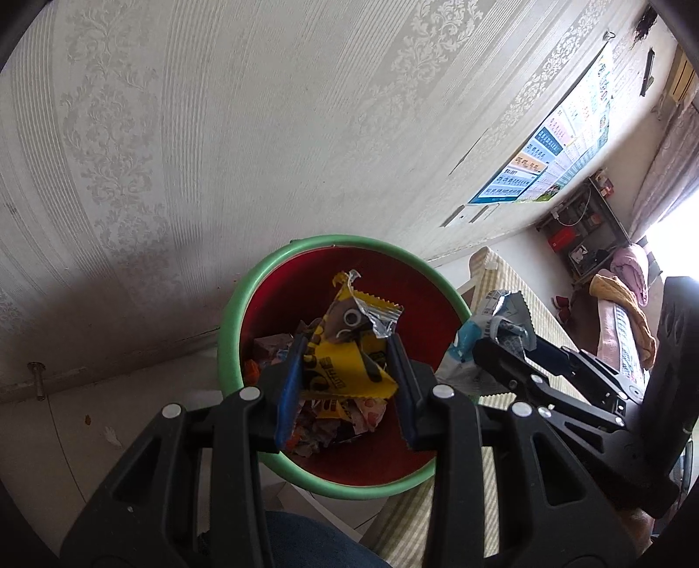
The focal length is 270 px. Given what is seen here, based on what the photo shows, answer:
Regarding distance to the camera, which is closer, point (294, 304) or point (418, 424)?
point (418, 424)

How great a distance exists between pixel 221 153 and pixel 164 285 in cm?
21.7

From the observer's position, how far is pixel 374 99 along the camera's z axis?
0.732ft

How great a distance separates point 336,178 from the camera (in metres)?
0.311

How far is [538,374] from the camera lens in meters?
0.109

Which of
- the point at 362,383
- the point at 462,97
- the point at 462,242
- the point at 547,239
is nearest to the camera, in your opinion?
the point at 362,383

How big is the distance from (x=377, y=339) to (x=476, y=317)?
90mm

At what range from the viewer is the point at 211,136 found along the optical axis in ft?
0.582

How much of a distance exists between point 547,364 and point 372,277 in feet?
0.691

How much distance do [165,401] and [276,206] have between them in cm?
52.7

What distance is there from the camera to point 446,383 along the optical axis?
0.155 m

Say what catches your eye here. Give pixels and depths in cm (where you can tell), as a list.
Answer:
- yellow snack wrapper (345, 367): 9.4 cm
- yellow checked cloth (542, 314): 41.3 cm
- patterned wall (262, 131): 20.2 cm
- bed (629, 332)

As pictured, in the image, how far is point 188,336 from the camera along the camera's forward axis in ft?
1.577

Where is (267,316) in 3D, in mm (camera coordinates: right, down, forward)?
(-96, 52, 310)

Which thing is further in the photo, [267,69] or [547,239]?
[547,239]

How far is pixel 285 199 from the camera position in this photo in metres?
0.300

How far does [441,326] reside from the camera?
28.7cm

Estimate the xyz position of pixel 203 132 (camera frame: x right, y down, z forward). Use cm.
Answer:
(-11.5, -11.2, 17.0)
